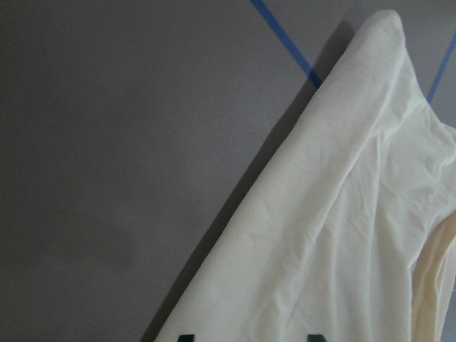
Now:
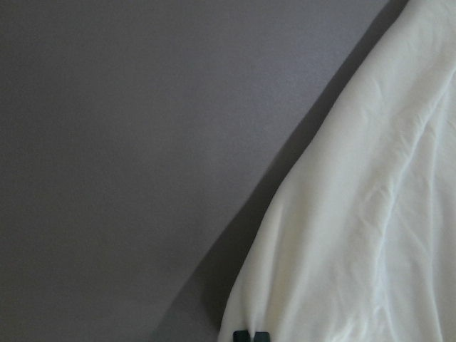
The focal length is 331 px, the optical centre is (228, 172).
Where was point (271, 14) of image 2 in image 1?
[150, 167]
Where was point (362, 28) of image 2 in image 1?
[250, 155]
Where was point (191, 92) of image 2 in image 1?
[65, 259]
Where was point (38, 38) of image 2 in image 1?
out of view
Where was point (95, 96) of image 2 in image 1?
out of view
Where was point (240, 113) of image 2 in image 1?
[120, 266]
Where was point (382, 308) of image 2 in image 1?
out of view
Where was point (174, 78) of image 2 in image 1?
[46, 251]
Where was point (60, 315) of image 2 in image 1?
out of view
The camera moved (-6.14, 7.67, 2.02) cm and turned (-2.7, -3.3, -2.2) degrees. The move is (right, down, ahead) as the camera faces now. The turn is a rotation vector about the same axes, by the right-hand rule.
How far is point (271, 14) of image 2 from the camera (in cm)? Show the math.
Match in image 1: (150, 167)
Lens distortion: small
With the camera's turn undone = (150, 167) rotated by (2.7, 3.3, 2.2) degrees = (170, 149)
Disparity in y = 149 - 14 = 135 px
Pixels from centre = 149 - 172 = -23 px
Depth = (focal length * move down - pixels from centre * move ahead) / disparity = (331 * 7.67 - (-23) * 2.02) / 135 = (2538.77 - (-46.46)) / 135 = 2585.23 / 135 = 19.1 cm
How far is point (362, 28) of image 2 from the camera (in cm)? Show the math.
Match in image 1: (250, 155)
Lens distortion: small
With the camera's turn undone = (250, 155) rotated by (2.7, 3.3, 2.2) degrees = (270, 140)
Disparity in y = 140 - 28 = 112 px
Pixels from centre = 140 - 172 = -32 px
Depth = (focal length * move down - pixels from centre * move ahead) / disparity = (331 * 7.67 - (-32) * 2.02) / 112 = (2538.77 - (-64.64)) / 112 = 2603.41 / 112 = 23.2 cm
